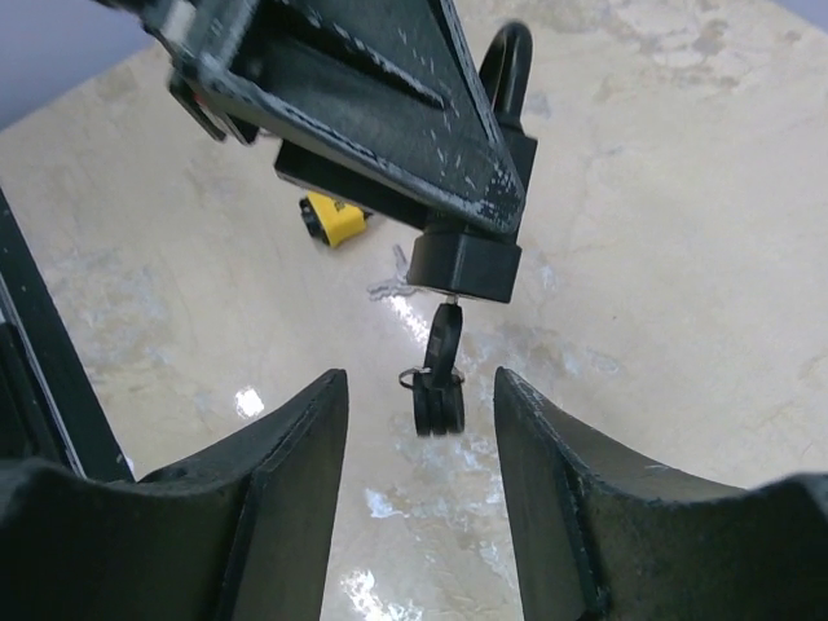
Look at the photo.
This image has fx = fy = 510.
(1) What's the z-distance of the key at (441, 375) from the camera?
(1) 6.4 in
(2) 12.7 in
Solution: 1
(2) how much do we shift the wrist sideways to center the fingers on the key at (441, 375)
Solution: right 0.3 in
